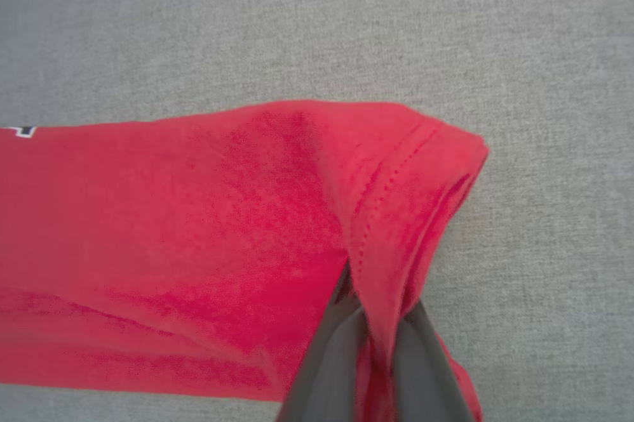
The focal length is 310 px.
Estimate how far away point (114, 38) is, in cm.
16.7
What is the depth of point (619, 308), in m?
0.124
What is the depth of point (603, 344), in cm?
12.4
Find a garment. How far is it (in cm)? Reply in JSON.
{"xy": [161, 235], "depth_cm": 14.6}
